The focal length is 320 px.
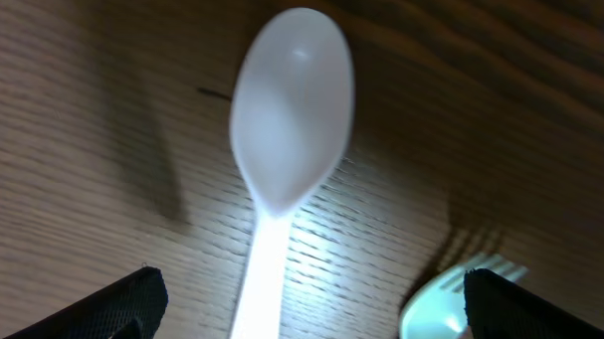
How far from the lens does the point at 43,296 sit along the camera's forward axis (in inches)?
4.91

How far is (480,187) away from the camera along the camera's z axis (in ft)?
0.349

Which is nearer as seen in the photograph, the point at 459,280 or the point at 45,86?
the point at 45,86

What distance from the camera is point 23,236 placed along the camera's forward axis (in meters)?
0.115

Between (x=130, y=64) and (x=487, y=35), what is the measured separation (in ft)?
0.334

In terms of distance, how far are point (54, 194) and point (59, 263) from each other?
0.095 feet

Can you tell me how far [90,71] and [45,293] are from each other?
0.293 ft

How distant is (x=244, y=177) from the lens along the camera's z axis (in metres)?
0.105

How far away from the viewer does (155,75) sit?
0.310ft

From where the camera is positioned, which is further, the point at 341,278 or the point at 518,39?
the point at 341,278

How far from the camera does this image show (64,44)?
0.092m

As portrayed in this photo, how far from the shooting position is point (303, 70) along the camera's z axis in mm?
91

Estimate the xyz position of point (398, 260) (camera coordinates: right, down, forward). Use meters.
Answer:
(0.036, 0.034, 0.118)

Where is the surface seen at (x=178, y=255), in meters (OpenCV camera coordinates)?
(-0.045, 0.031, 0.117)

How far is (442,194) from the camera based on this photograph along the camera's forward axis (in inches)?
4.23

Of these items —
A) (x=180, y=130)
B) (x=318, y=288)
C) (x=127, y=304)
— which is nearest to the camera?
(x=127, y=304)

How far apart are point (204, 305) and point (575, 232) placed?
140mm

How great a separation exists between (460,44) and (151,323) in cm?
11.8

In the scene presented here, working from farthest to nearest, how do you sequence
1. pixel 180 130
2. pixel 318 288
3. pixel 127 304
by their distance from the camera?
pixel 318 288 > pixel 180 130 > pixel 127 304

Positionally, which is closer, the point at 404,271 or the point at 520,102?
the point at 520,102

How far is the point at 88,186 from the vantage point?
108 millimetres

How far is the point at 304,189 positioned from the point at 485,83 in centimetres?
6.3

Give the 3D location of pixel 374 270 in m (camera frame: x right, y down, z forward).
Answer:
(0.027, 0.038, 0.119)
